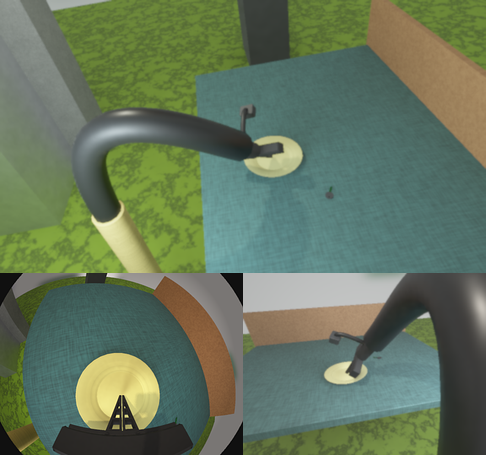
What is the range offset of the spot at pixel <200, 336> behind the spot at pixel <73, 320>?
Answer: around 0.143 m
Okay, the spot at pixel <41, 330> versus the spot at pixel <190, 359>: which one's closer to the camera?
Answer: the spot at pixel <41, 330>
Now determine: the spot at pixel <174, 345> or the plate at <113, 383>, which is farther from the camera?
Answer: the spot at pixel <174, 345>
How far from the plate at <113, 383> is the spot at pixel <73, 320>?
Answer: around 0.199 m
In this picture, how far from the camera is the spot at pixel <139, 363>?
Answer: around 0.185 m
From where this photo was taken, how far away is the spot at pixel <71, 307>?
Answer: around 0.199 m
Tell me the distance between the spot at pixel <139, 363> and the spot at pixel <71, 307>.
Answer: around 0.286 m
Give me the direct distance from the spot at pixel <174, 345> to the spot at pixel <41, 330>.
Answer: around 0.466 m
